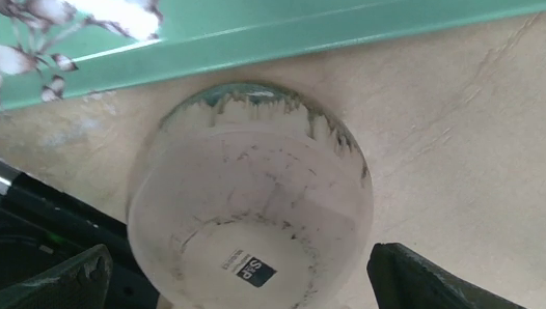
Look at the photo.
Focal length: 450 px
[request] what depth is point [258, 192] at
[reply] The estimated depth of point [258, 192] from the camera is 141 mm.
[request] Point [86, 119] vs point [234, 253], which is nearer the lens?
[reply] Weighing point [86, 119] against point [234, 253] for camera distance, the nearer is point [234, 253].
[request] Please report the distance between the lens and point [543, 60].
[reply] The z-distance from the camera to point [543, 60] is 213 mm.
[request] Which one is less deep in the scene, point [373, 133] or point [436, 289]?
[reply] In the comparison between point [373, 133] and point [436, 289], the closer to the camera is point [436, 289].
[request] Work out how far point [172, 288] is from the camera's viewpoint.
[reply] The camera is separated from point [172, 288] by 156 mm.
